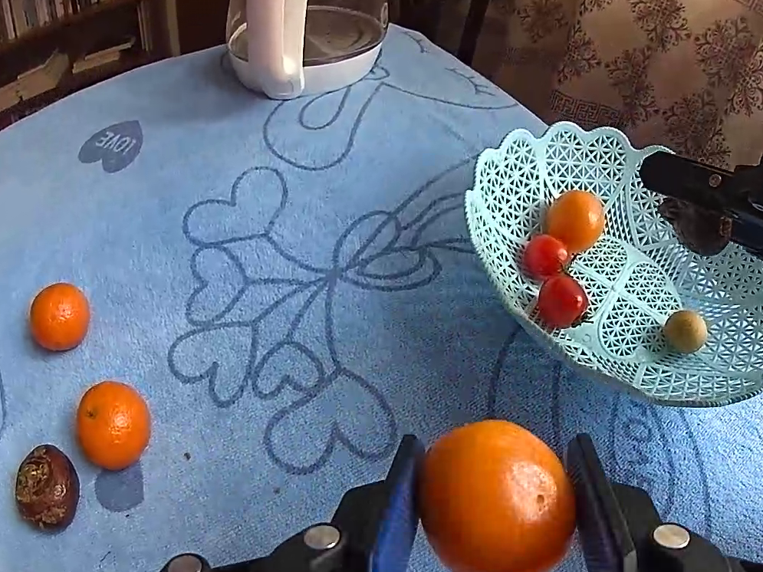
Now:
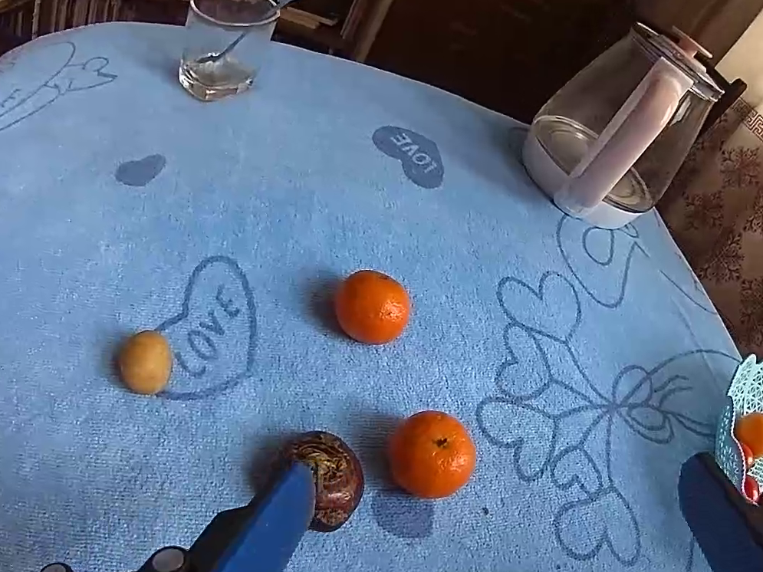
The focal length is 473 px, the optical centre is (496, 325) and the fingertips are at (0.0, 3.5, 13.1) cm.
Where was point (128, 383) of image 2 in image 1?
out of view
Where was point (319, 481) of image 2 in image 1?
[28, 491]
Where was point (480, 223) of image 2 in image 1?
[173, 169]
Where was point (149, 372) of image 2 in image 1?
out of view
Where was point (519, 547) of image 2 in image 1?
[228, 482]
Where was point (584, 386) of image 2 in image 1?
[291, 269]
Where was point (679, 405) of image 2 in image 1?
[445, 230]
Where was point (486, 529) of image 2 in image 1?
[191, 475]
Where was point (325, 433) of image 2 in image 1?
[41, 446]
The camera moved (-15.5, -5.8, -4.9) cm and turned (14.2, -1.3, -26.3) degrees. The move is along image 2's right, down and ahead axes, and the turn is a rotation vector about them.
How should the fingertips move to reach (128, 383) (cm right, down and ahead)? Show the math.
Match in image 1: out of view, so can't triangulate
Depth by eye ~ 15.1 cm
Right of the camera ~ -15.3 cm
Down from the camera ~ 2.4 cm
From the fingertips = (right, down, depth) - fingertips = (-15.3, 2.4, 15.1) - (0.0, 3.5, 13.1) = (-15.3, -1.1, 2.0) cm
Would closing now pinch that exact spot? no
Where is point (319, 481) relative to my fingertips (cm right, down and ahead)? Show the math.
Match in image 1: (28, 491)
Lens distortion: too large to triangulate
Depth by eye ~ 16.5 cm
Right of the camera ~ -6.8 cm
Down from the camera ~ 5.9 cm
From the fingertips = (right, down, depth) - fingertips = (-6.8, 5.9, 16.5) - (0.0, 3.5, 13.1) = (-6.8, 2.4, 3.4) cm
Would closing now pinch that exact spot? no
